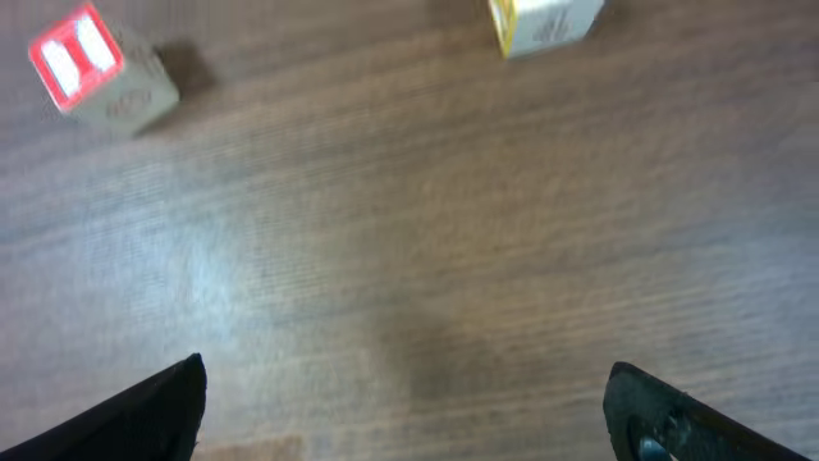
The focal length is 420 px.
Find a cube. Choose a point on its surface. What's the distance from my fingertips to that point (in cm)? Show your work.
Where the fingertips would meet: pixel (404, 382), depth ≈ 9.5 cm
Cube: pixel (109, 85), depth ≈ 14.6 cm
Ahead = object depth - fingertip depth = 14.6 - 9.5 = 5.1 cm
Right of the fingertips ≈ -10.5 cm
Down from the fingertips ≈ -8.6 cm
Total distance = √(ahead² + right² + down²) = √(5.1² + (-10.5)² + (-8.6)²) = 14.5 cm
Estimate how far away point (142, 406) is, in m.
0.073
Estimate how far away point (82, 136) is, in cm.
17.7
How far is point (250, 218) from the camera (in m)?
0.164
